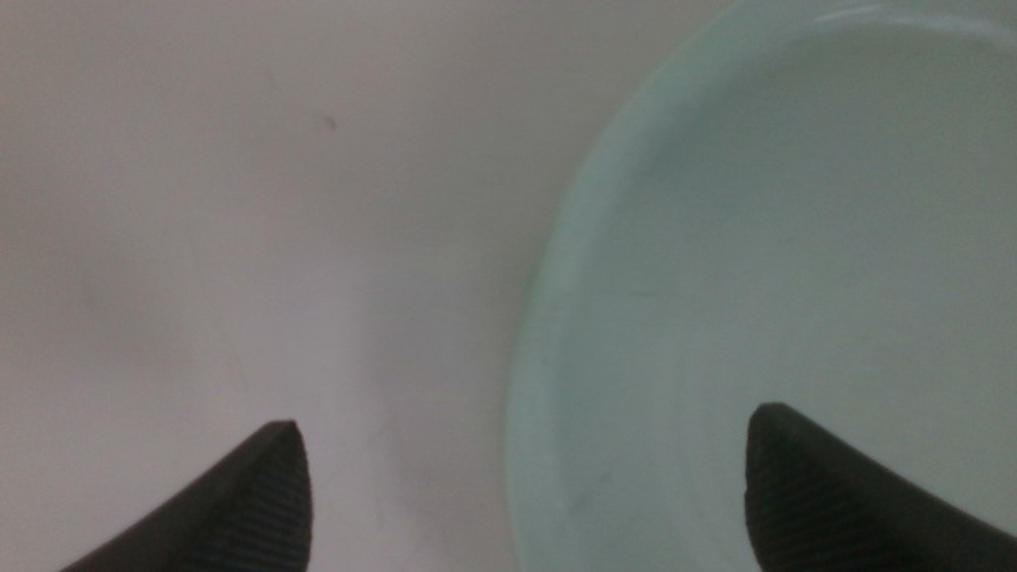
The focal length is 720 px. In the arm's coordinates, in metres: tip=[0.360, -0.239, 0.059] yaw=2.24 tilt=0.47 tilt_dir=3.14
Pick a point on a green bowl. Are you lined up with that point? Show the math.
Green bowl: at (763, 239)
Where the gripper would land: (479, 433)
Error right in the image ~ 0.068 m
Error up in the image ~ 0.041 m
Image right, in the arm's axes = (cos(yaw), sin(yaw)) = (cos(2.24), sin(2.24)) = (-0.620, 0.784)
Image up, in the arm's axes = (-sin(yaw), cos(yaw)) = (-0.784, -0.620)
Move = error right * image right + error up * image up = 0.068 * (-0.620, 0.784) + 0.041 * (-0.784, -0.620) = (-0.074, 0.028) m
Goal = tip + move = (0.360, -0.239) + (-0.074, 0.028) = (0.286, -0.211) m
Distance to move = sqrt((-0.074)**2 + 0.028**2) = 0.079 m
Lined up (within 0.02 m)? 0.079 >= 0.02, so no
